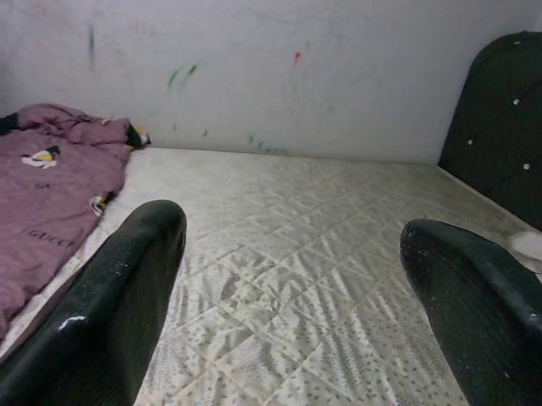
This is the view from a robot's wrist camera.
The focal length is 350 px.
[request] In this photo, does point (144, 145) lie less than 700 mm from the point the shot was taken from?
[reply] No
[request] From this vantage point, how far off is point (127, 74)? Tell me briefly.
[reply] 1235 mm, roughly.
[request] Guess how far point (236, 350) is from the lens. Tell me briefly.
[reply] Maybe 551 mm.
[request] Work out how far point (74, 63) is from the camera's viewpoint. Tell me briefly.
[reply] 1197 mm.
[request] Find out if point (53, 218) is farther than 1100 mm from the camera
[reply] No
